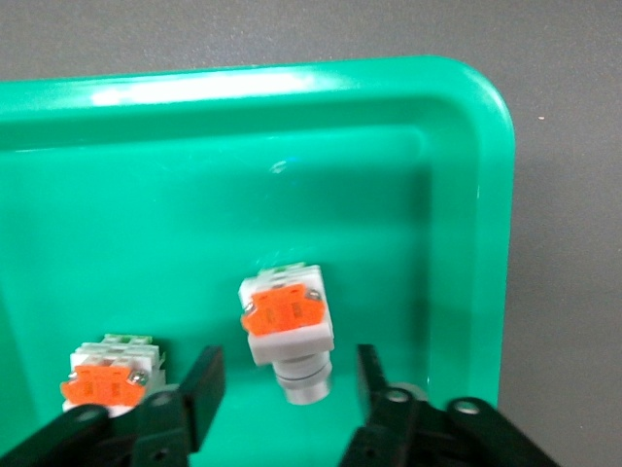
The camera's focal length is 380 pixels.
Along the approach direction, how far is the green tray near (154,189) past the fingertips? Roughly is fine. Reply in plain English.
The approach depth from the fingertips to the green tray is about 0.02 meters.
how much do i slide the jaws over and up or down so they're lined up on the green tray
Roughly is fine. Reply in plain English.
Relative to where the gripper currently aims, the green tray lies 0.06 meters to the left and 0.08 meters up.
